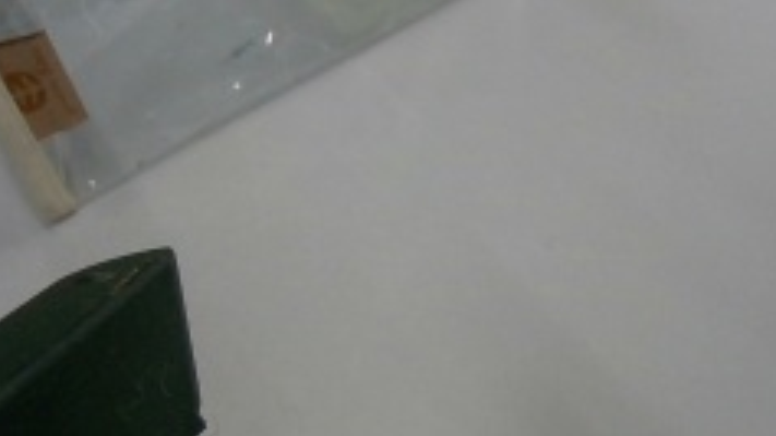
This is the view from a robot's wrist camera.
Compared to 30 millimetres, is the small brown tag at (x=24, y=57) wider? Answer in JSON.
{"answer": false}
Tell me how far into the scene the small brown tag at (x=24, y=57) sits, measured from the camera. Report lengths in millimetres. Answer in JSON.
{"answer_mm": 213}
